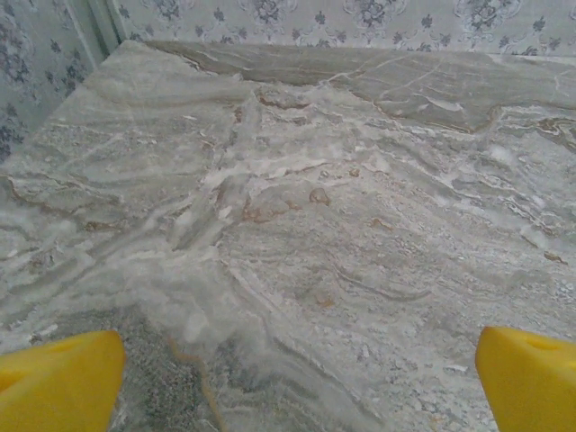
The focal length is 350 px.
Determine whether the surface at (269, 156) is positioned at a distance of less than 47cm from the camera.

Yes

